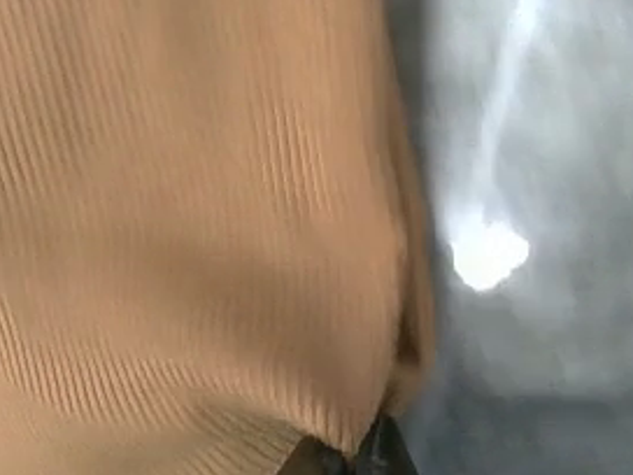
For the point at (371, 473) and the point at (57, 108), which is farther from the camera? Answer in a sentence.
The point at (57, 108) is farther.
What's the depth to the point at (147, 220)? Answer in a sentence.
The camera is 14.3 centimeters from the point at (147, 220).
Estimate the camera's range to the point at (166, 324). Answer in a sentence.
The depth is 14.1 centimeters.
